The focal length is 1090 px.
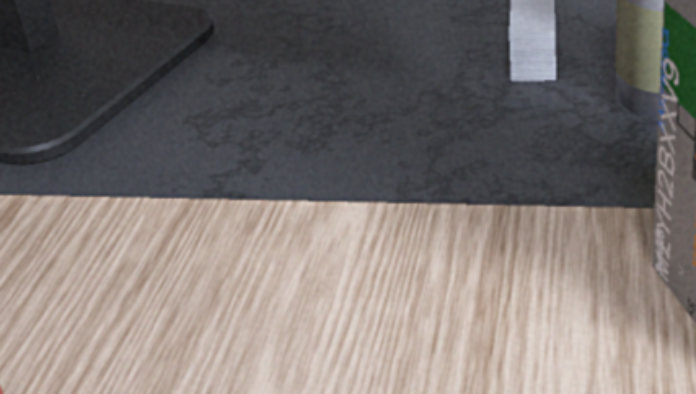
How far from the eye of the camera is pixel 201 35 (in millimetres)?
648

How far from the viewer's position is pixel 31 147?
0.557 meters

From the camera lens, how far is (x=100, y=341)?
44.4cm

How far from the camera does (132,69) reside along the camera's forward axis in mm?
616
